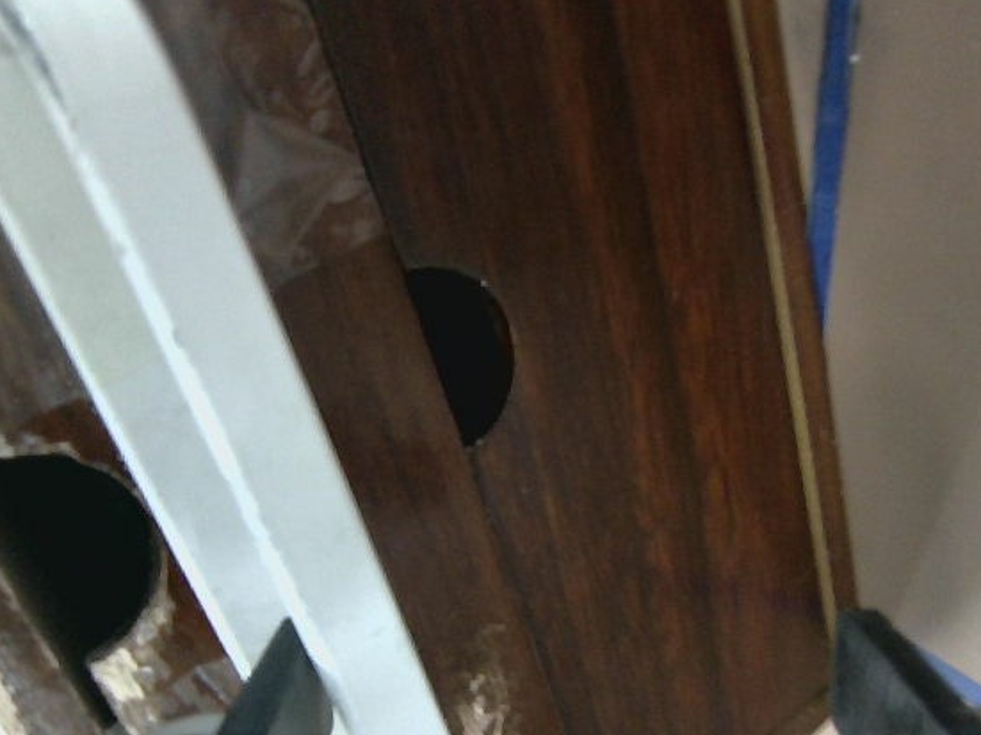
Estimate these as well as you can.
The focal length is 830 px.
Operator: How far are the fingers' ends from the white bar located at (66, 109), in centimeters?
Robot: About 11.7 cm from the white bar located at (66, 109).
